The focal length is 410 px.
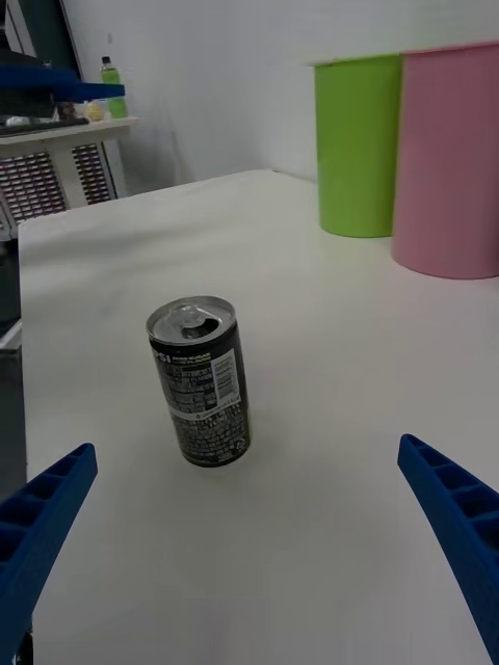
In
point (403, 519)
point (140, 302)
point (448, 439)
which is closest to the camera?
point (403, 519)

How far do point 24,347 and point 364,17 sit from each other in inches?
27.02

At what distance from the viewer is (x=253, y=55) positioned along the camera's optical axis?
0.93 m

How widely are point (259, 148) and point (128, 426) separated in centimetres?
92.8

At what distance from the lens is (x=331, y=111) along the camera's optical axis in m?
0.52

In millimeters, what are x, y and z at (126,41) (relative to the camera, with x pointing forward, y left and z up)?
(1708, 504, 1249)

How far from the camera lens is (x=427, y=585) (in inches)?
7.77

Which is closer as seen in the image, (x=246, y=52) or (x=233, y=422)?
(x=233, y=422)

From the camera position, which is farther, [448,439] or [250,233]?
[250,233]

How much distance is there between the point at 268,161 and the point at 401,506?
0.96 m

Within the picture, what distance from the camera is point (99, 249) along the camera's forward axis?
25.92 inches

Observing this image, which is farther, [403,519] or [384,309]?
[384,309]

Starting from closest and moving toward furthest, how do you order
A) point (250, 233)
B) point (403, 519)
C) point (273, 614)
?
point (273, 614) < point (403, 519) < point (250, 233)

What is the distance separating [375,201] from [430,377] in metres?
0.32

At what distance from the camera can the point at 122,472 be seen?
0.901ft

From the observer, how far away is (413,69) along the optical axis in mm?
393

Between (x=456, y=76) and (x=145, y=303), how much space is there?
1.259 ft

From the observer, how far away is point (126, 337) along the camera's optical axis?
42.2 centimetres

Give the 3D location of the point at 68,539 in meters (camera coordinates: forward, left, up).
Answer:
(0.236, 0.104, -0.119)

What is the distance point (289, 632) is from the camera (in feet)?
0.61

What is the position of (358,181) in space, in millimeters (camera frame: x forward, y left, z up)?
(549, -152, 208)

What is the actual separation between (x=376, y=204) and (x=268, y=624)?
0.51 m

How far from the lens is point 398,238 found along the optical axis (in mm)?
494
